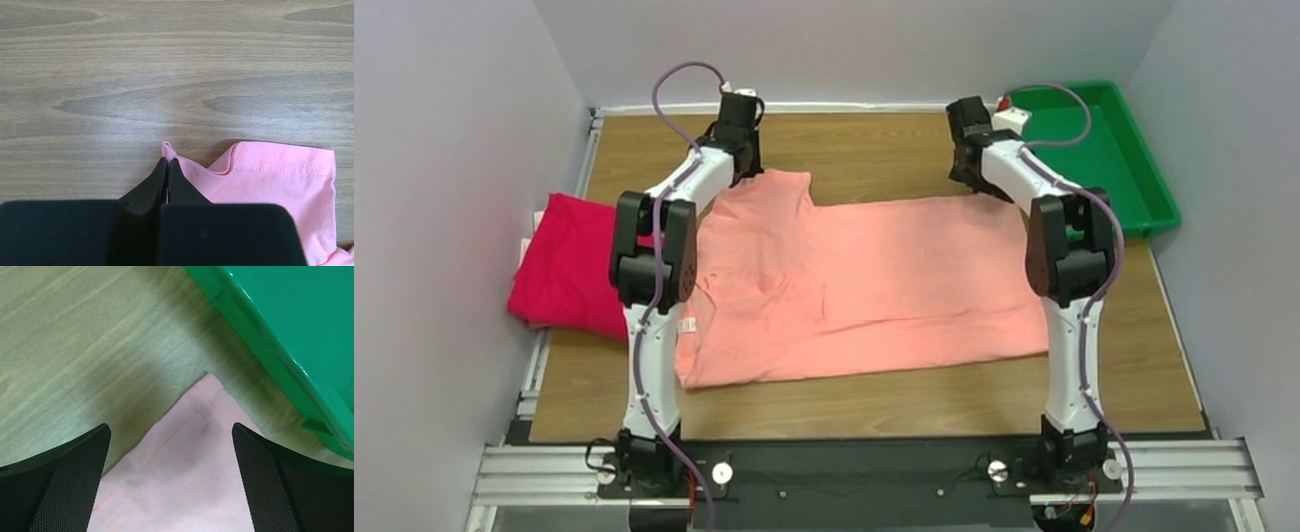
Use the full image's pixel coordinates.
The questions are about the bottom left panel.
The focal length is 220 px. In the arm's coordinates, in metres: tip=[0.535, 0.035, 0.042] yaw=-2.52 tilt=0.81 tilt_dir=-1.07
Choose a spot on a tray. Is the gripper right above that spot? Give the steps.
Tray: at (265, 310)
Going straight down, the gripper lands at: (167, 423)
Offset right in the image ≈ 0.046 m
Offset up in the image ≈ 0.068 m
Image right, in the arm's axes = (cos(yaw), sin(yaw)) = (cos(-2.52), sin(-2.52)) = (-0.813, -0.582)
Image up, in the arm's axes = (-sin(yaw), cos(yaw)) = (0.582, -0.813)
Move = offset right × image right + offset up × image up = 0.046 × (-0.813, -0.582) + 0.068 × (0.582, -0.813) = (0.002, -0.082) m
Target = tip + move = (0.535, 0.035) + (0.002, -0.082) = (0.537, -0.047) m
Distance to move = √(0.002² + (-0.082)²) = 0.082 m
Lined up (within 0.02 m)? 0.082 ≥ 0.02, so no
